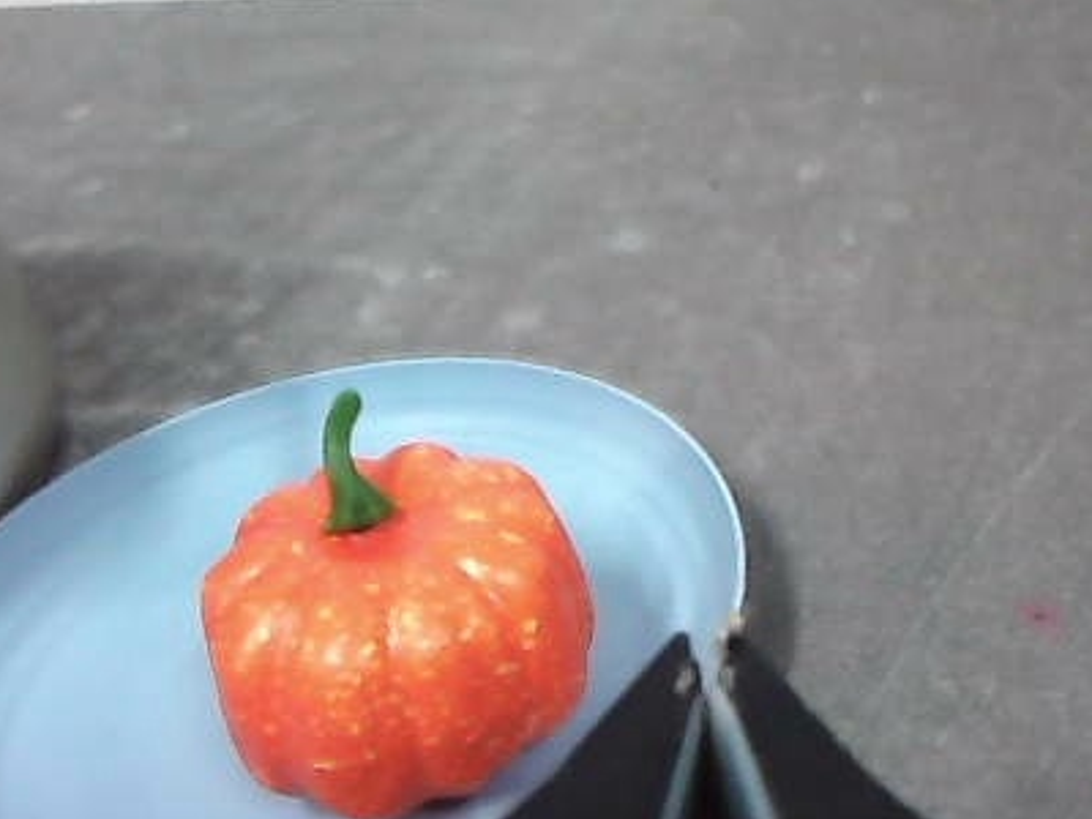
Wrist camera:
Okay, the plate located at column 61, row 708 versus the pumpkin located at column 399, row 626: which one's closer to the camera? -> the pumpkin
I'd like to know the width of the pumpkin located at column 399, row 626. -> 7.4 centimeters
